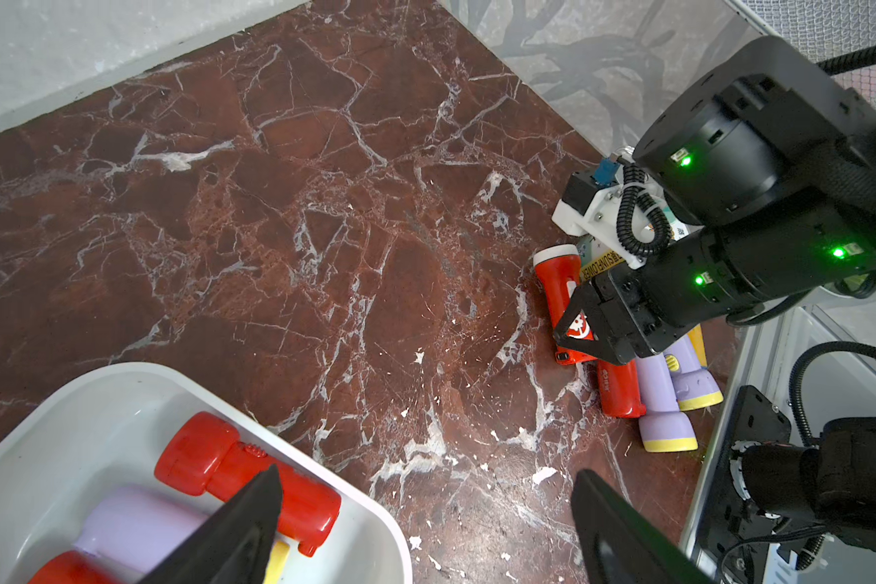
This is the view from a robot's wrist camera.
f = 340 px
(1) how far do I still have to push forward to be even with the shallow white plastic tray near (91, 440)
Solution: 102 mm.
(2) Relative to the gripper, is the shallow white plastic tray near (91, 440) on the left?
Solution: Yes.
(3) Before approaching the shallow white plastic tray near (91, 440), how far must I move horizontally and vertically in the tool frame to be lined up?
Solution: 232 mm to the left, then 100 mm down.
